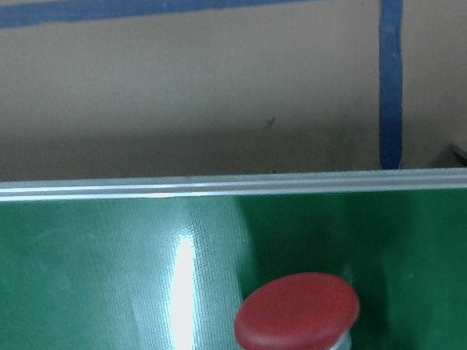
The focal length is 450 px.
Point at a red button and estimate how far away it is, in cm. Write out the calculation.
Pixel: (296, 317)
Edges: (236, 337), (357, 297)
Span in the image = sqrt((357 - 236)^2 + (337 - 297)^2) = 127 px
Physical span ≈ 4.0 cm
Depth = focal length * physical span / span in the image = 450 * 4.0 / 127 = 14.2 cm
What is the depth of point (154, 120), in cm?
22.1
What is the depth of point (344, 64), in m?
0.203
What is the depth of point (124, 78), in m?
0.217
